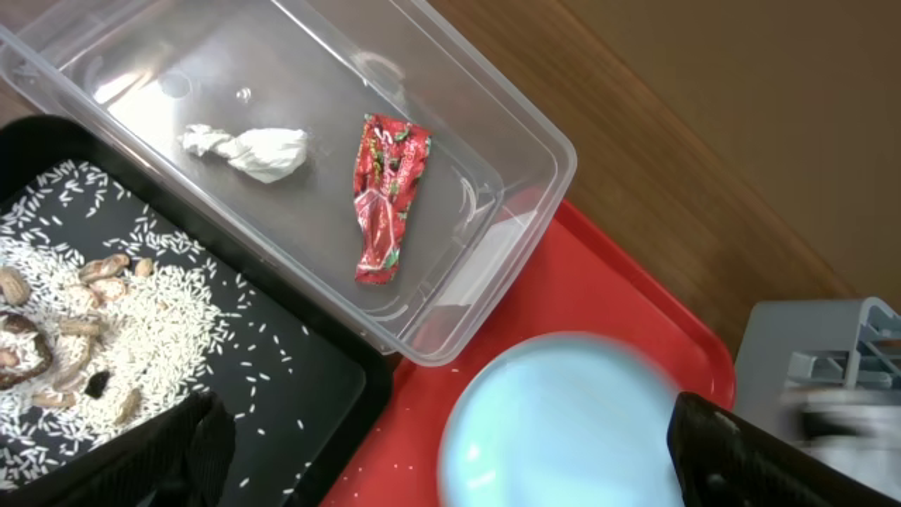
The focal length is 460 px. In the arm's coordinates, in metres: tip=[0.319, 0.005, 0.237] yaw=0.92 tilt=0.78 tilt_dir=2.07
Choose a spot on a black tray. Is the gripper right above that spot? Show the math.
Black tray: at (332, 395)
Spot straight below the gripper: (316, 380)
Error right in the image ≈ 0.011 m
Error up in the image ≈ -0.010 m
Image right, in the arm's axes = (cos(yaw), sin(yaw)) = (cos(0.92), sin(0.92)) = (0.606, 0.796)
Image up, in the arm's axes = (-sin(yaw), cos(yaw)) = (-0.796, 0.606)
Move = error right × image right + error up × image up = 0.011 × (0.606, 0.796) + (-0.010) × (-0.796, 0.606) = (0.015, 0.003) m
Target = tip + move = (0.319, 0.005) + (0.015, 0.003) = (0.334, 0.008) m
Length of the move = √(0.015² + 0.003²) = 0.015 m
Lined up (within 0.02 m)? 0.015 < 0.02, so yes
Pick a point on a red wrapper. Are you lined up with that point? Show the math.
Red wrapper: at (396, 142)
Spot straight below the gripper: (316, 380)
Error right in the image ≈ 0.046 m
Error up in the image ≈ 0.182 m
Image right, in the arm's axes = (cos(yaw), sin(yaw)) = (cos(0.92), sin(0.92)) = (0.606, 0.796)
Image up, in the arm's axes = (-sin(yaw), cos(yaw)) = (-0.796, 0.606)
Move = error right × image right + error up × image up = 0.046 × (0.606, 0.796) + 0.182 × (-0.796, 0.606) = (-0.117, 0.147) m
Target = tip + move = (0.319, 0.005) + (-0.117, 0.147) = (0.202, 0.152) m
Length of the move = √((-0.117)² + 0.147²) = 0.188 m
Lined up (within 0.02 m)? 0.188 ≥ 0.02, so no
